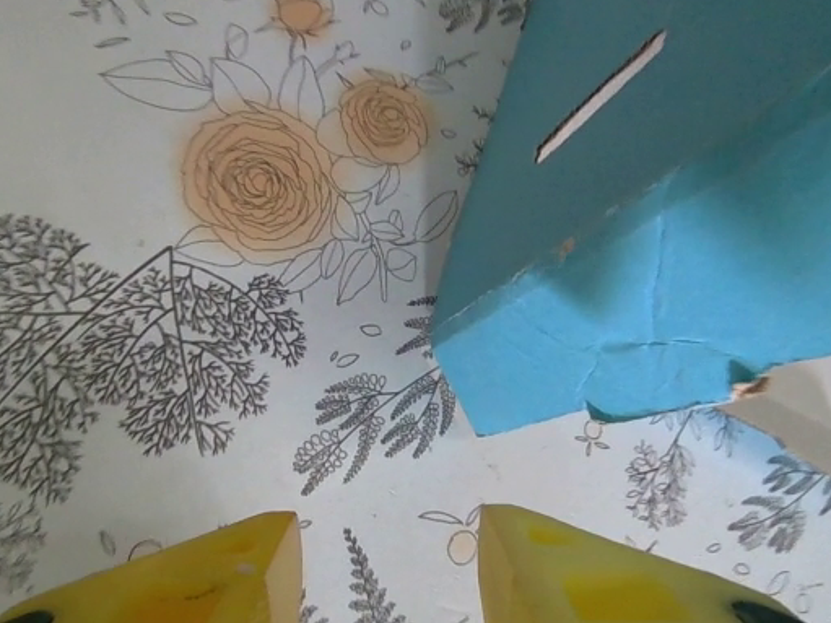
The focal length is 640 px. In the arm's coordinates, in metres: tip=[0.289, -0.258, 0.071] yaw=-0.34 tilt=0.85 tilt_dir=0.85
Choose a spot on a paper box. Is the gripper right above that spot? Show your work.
Paper box: pixel (693, 241)
Where the gripper would land: (297, 534)
Error right in the picture ≈ 0.027 m
Error up in the picture ≈ 0.036 m
Picture right, in the arm's axes = (cos(yaw), sin(yaw)) = (cos(-0.34), sin(-0.34)) = (0.943, -0.333)
Picture up, in the arm's axes = (-sin(yaw), cos(yaw)) = (0.333, 0.943)
Move = error right * picture right + error up * picture up = 0.027 * (0.943, -0.333) + 0.036 * (0.333, 0.943) = (0.037, 0.025) m
Target = tip + move = (0.289, -0.258) + (0.037, 0.025) = (0.326, -0.233) m
Distance to move = sqrt(0.037^2 + 0.025^2) = 0.045 m
Lined up (within 0.02 m)? 0.045 >= 0.02, so no
